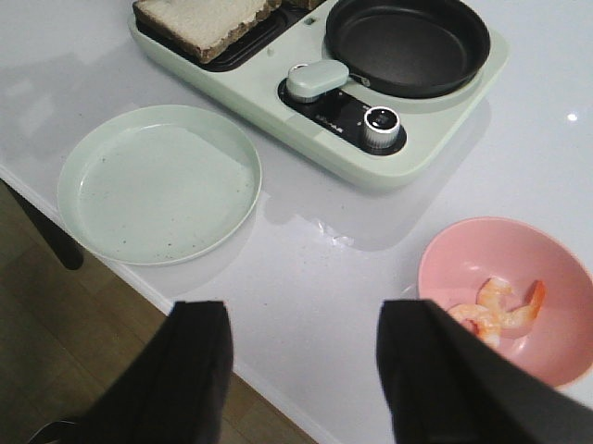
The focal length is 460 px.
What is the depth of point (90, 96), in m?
0.512
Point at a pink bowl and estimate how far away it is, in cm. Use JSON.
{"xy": [478, 249], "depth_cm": 38.3}
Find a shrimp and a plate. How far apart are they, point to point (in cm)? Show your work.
Shrimp: at (485, 321), depth ≈ 36.4 cm
Plate: at (161, 182), depth ≈ 44.5 cm
Offset across the image ≈ 30.3 cm
Depth offset = 44.5 − 36.4 = 8.1 cm
Total distance = √(offset across the image² + depth offset²) = √(30.3² + 8.1²) = 31.4 cm
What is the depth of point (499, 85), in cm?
54.4
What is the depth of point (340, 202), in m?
0.444
